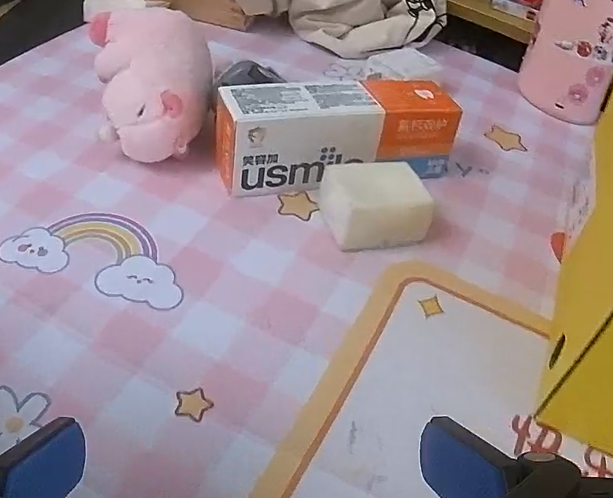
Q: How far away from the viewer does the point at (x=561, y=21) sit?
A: approx. 43.3 cm
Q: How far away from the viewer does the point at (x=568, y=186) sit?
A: approx. 39.8 cm
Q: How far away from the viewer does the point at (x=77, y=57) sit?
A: approx. 43.7 cm
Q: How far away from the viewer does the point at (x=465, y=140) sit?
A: approx. 41.7 cm
